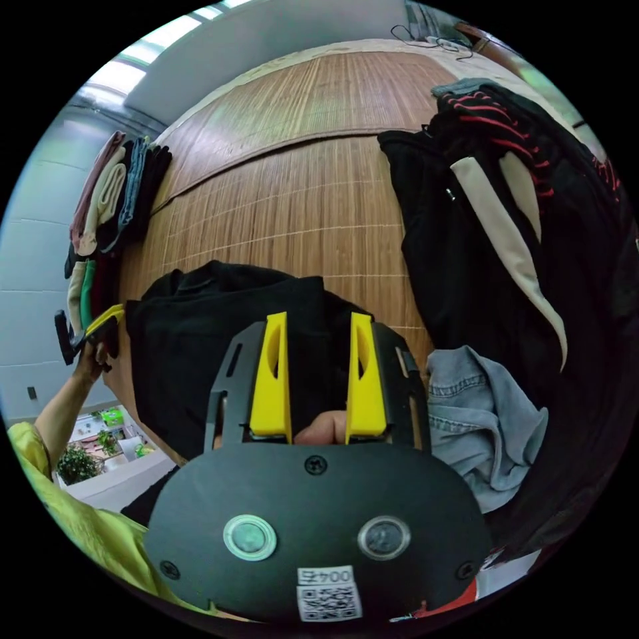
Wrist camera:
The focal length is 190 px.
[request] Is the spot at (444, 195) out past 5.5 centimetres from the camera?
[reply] Yes
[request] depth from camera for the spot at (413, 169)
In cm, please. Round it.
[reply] 12 centimetres
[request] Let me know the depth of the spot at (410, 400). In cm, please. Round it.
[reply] 7 centimetres
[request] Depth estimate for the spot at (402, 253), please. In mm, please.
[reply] 155 millimetres
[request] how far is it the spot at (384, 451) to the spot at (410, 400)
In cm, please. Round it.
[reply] 3 centimetres
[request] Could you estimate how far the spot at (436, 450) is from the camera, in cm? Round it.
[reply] 12 centimetres
